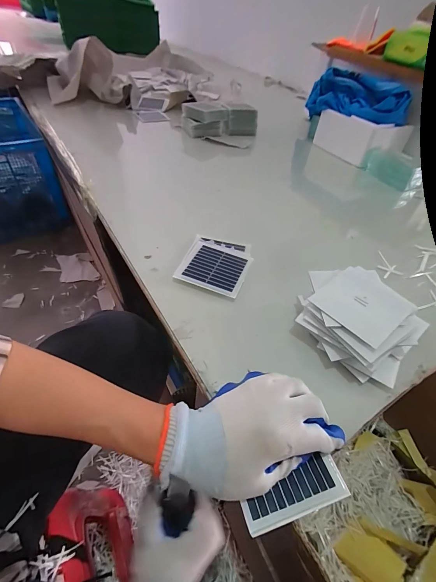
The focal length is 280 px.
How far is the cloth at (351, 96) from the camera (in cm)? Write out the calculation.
Endpoints: (310, 92), (411, 101)
Real size ≈ 28.6 cm
Size in the image = √((411 - 310)² + (101 - 92)²) = 101 px
Depth = focal length × real size / size in the image = 280 × 28.6 / 101 = 79.3 cm
